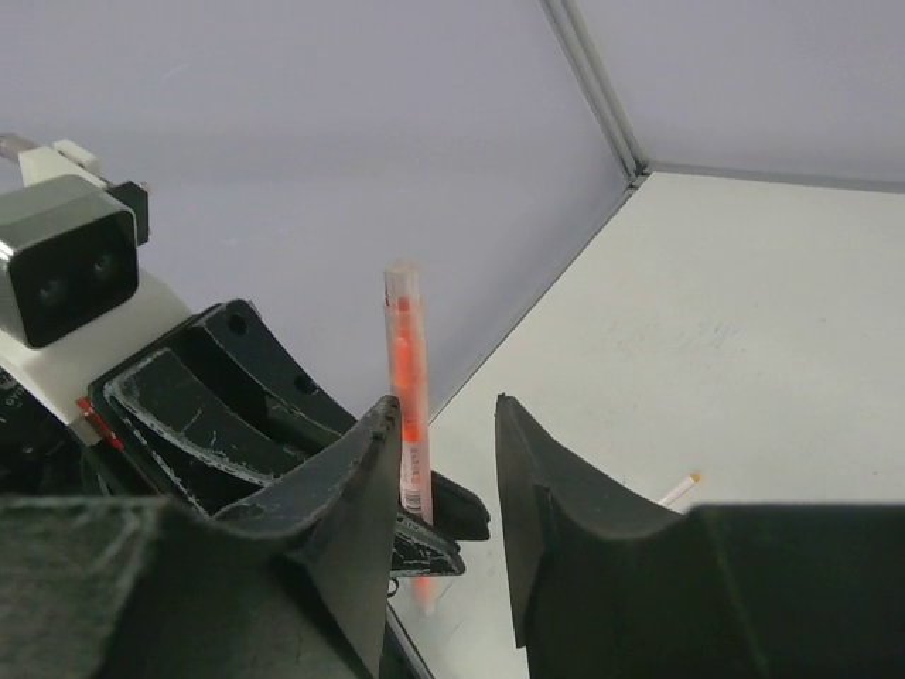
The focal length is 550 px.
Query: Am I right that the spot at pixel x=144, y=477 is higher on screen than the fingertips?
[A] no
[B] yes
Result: A
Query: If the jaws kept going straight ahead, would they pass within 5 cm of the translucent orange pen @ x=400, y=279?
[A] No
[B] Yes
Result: B
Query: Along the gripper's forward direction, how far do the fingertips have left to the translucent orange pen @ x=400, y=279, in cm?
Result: 1.4 cm
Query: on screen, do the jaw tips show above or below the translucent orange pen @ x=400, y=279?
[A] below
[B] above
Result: A
